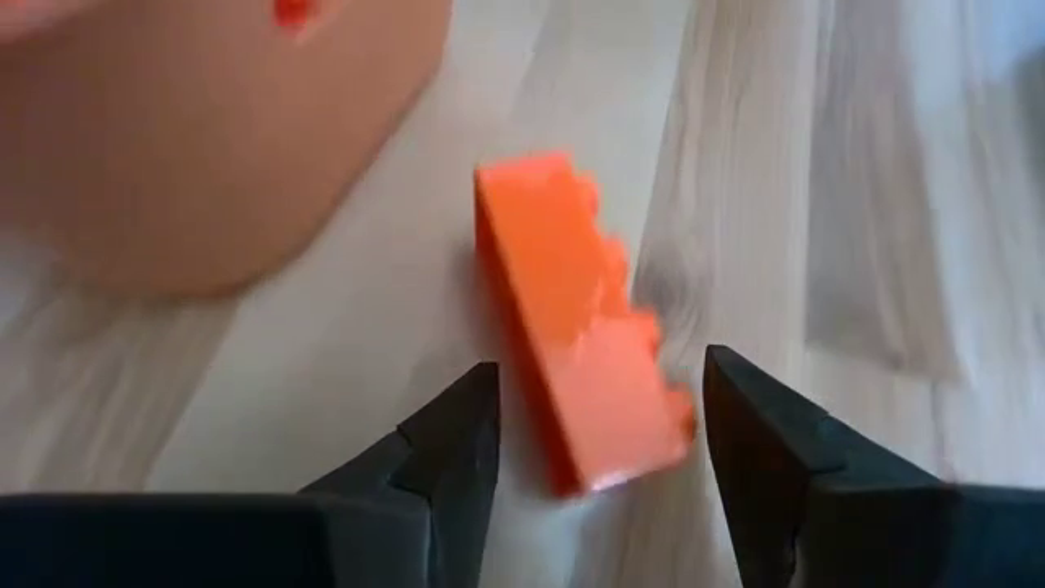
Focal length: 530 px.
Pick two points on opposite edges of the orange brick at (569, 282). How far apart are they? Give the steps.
True size ≈ 6.4 cm
Endpoints: (530, 156), (632, 478)
Size in pixels = √((632 − 530)² + (478 − 156)²) = 338 px
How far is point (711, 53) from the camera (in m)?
0.17
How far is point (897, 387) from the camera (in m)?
0.13
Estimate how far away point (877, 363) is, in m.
0.13
